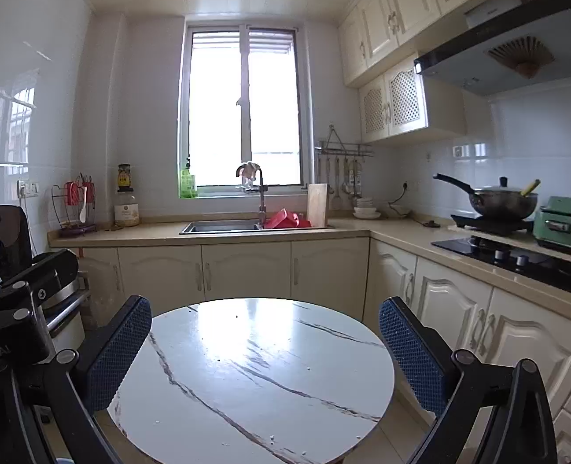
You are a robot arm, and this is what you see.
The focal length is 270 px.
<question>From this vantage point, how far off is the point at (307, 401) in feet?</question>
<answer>The point at (307, 401) lies at roughly 1.1 feet from the camera.</answer>
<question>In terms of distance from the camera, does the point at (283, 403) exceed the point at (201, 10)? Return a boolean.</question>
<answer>False</answer>
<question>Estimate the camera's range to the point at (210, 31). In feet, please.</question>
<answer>From the viewpoint of this photo, the point at (210, 31) is 5.0 feet away.</answer>
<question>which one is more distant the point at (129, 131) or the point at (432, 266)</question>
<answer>Between the point at (129, 131) and the point at (432, 266), the greater distance from the camera belongs to the point at (129, 131).</answer>
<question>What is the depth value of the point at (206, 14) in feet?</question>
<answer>The camera is separated from the point at (206, 14) by 4.6 feet.</answer>
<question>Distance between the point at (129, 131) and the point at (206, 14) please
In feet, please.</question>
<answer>The point at (129, 131) and the point at (206, 14) are 3.3 feet apart.</answer>
